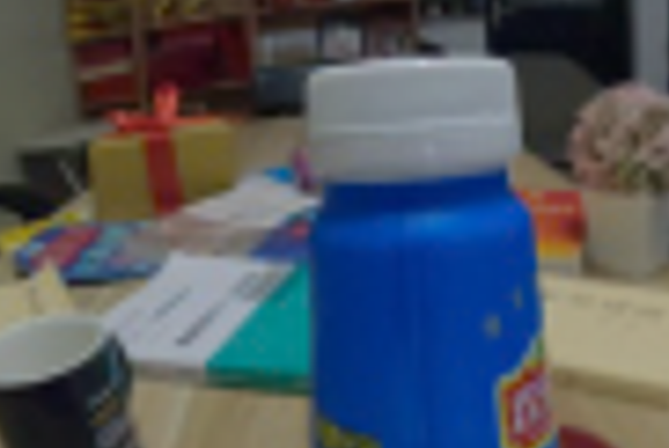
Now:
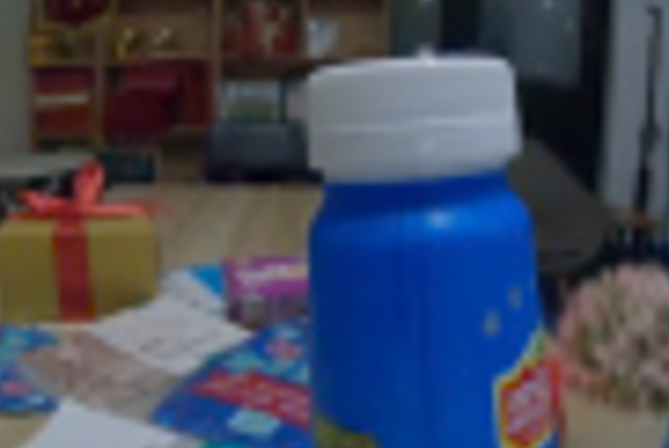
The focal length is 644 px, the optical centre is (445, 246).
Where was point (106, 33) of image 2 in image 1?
[140, 1]
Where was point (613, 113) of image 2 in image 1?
[639, 27]
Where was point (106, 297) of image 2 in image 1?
[194, 190]
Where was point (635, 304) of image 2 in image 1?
[629, 106]
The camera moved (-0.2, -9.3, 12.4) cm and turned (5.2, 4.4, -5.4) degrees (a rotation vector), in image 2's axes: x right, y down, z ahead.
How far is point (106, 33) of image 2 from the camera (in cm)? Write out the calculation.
In image 1: (140, 1)
Lens distortion: too large to triangulate
Depth ≈ 267.1 cm
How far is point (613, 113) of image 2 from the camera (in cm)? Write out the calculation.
In image 1: (639, 27)
Lens distortion: too large to triangulate
Depth ≈ 339.4 cm
